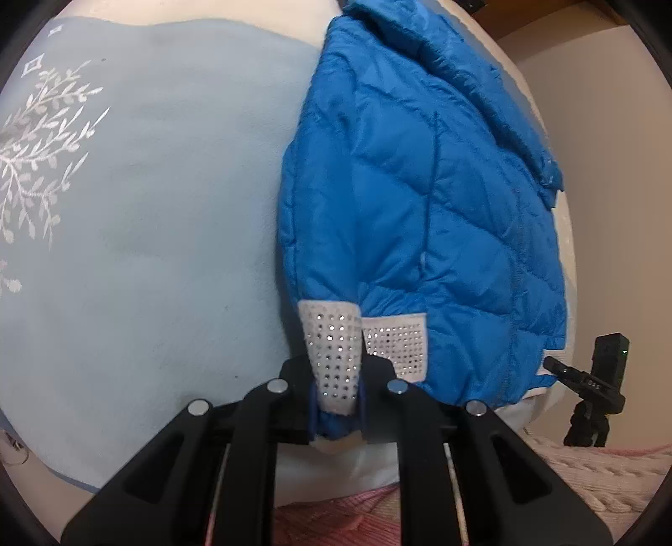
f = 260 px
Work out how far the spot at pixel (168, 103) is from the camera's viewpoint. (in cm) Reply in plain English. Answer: The spot at pixel (168, 103) sits about 9.5 centimetres away.
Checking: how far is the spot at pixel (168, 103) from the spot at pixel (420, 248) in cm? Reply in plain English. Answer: Looks like 16.5 centimetres.
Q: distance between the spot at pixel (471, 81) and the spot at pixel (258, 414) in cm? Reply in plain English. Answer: ~33.9 centimetres
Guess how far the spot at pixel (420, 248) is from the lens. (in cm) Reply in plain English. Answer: The spot at pixel (420, 248) sits about 13.6 centimetres away.
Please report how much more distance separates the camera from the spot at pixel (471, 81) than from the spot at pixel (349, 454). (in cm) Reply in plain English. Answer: I'd say 6.8 centimetres.
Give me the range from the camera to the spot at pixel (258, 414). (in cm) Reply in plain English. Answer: The camera is 6.0 centimetres from the spot at pixel (258, 414).
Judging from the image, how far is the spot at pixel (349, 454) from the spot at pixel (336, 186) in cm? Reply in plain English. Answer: Close to 14.6 centimetres.
